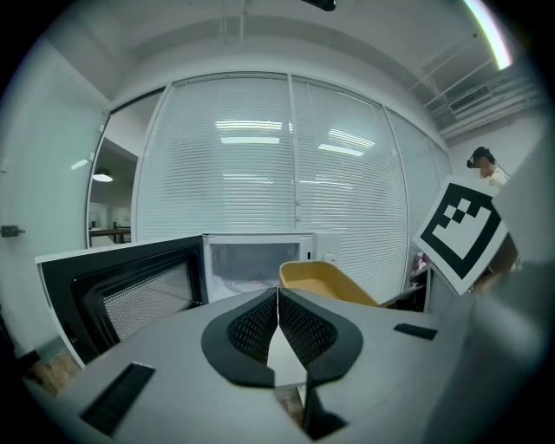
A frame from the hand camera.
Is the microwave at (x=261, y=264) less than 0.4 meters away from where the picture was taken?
No
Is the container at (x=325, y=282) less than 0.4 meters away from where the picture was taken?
Yes
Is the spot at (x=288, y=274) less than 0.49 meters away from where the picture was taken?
Yes
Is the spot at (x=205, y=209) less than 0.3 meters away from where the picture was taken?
No
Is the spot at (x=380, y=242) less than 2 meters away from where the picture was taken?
Yes
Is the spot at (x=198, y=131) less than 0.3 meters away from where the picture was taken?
No
